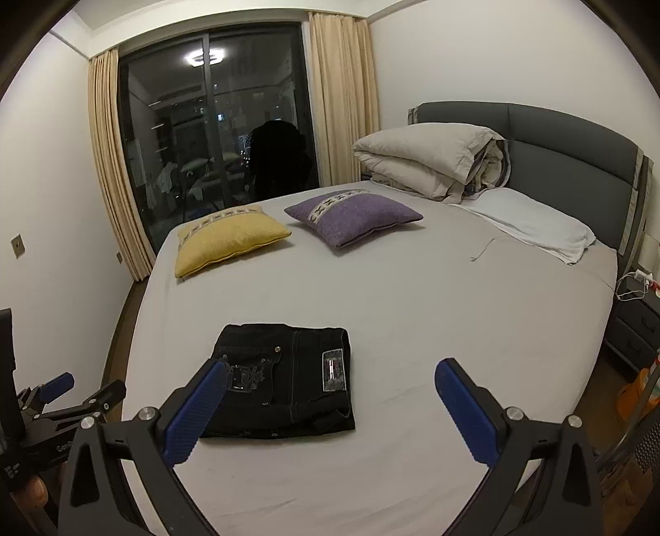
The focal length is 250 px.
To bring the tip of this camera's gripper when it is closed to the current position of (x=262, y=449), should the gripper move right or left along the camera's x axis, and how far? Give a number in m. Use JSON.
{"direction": "left", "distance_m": 0.100}

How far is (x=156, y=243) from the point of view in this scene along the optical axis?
2.099 m

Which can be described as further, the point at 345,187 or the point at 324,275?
the point at 345,187

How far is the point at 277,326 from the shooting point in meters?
0.495

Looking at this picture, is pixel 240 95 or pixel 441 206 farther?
pixel 240 95

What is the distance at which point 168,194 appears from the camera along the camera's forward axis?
2480 mm

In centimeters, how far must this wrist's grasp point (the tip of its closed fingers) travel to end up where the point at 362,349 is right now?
35.0

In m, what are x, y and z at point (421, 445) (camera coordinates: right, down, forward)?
(0.129, 0.226, 0.293)

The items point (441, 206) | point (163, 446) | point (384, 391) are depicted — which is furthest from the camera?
point (441, 206)

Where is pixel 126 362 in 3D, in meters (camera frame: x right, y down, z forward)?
(-1.239, 0.458, 1.120)

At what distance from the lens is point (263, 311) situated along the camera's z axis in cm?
57.8

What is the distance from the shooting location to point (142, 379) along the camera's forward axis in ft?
1.305

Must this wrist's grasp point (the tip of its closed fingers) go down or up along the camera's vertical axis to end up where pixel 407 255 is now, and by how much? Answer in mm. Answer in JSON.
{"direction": "up", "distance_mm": 133}

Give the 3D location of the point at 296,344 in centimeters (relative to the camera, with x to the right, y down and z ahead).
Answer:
(-5.9, 10.0, 43.3)

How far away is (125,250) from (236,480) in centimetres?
221.3

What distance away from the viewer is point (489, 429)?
6.2 centimetres

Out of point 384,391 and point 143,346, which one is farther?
point 143,346

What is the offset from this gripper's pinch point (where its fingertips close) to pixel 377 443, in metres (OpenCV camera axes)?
(0.066, 0.186, 0.178)

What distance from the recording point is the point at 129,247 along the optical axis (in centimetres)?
164.5

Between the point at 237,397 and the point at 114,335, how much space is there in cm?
165.2

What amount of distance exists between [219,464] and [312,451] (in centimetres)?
14.4

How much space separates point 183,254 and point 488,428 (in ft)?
2.883

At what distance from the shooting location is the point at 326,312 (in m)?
0.560

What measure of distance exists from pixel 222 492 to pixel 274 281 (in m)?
0.534

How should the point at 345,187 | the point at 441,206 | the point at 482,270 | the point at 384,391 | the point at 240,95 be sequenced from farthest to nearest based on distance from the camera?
the point at 240,95 → the point at 345,187 → the point at 441,206 → the point at 482,270 → the point at 384,391

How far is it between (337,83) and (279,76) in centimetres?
70.7

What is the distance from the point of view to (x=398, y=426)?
32.7 cm
